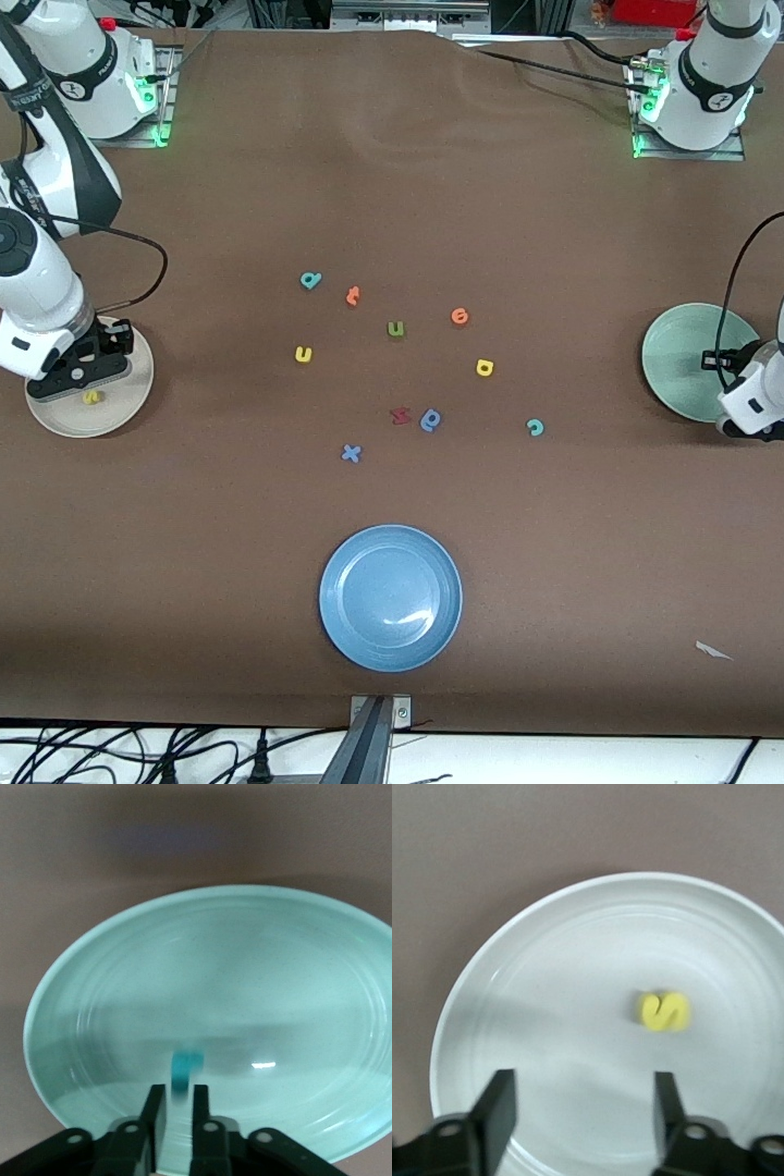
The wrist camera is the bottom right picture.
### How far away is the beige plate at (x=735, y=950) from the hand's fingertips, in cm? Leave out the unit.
10

